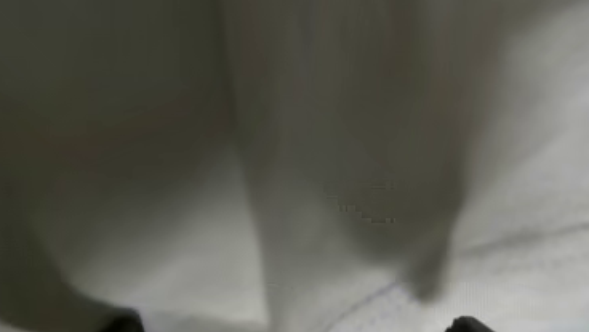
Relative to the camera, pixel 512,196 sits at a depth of 11.1 centimetres.
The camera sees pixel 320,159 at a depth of 9.4 centimetres.
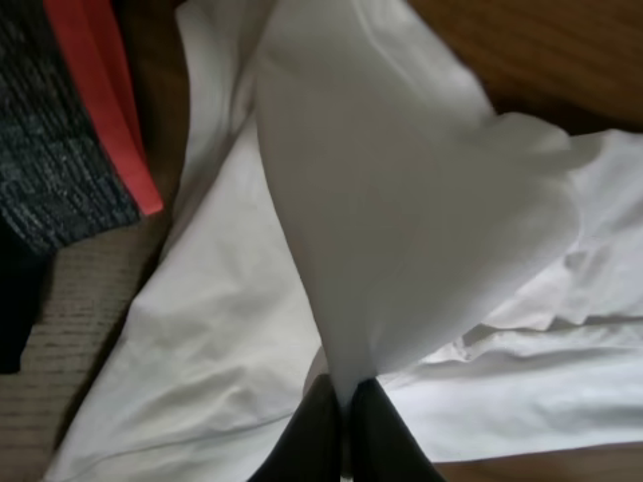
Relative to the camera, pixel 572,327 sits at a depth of 31.7 centimetres.
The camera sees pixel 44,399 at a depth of 21.2 centimetres.
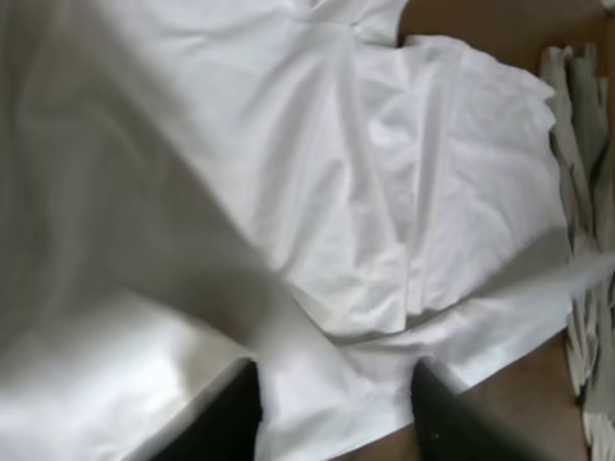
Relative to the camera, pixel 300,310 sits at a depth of 25.9 centimetres.
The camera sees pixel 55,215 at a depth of 17.9 centimetres.
